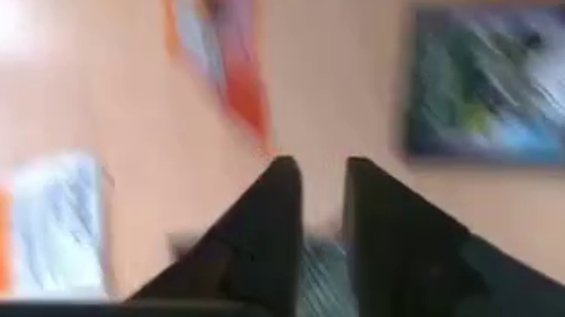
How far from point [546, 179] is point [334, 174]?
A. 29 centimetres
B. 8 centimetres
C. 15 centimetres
B. 8 centimetres
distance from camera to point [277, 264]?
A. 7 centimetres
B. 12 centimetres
A. 7 centimetres
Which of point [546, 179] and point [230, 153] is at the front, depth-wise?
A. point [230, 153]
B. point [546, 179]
B. point [546, 179]
